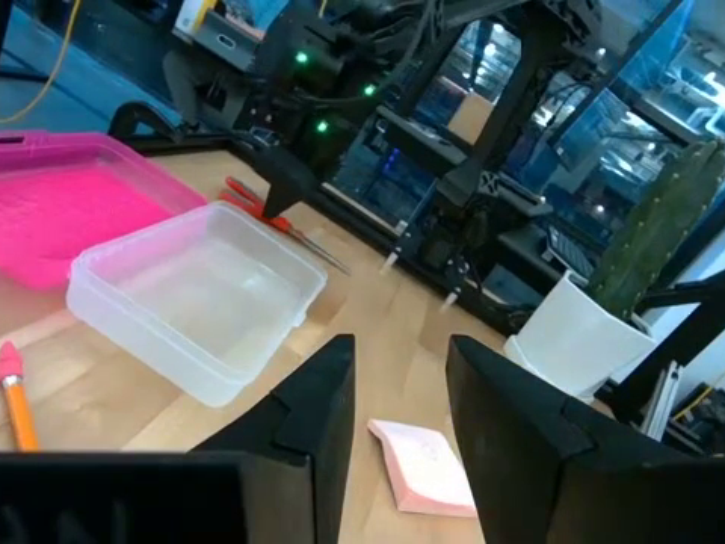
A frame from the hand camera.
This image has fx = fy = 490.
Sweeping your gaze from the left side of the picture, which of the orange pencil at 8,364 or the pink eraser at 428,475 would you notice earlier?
the orange pencil
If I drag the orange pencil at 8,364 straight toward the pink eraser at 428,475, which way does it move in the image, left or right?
right
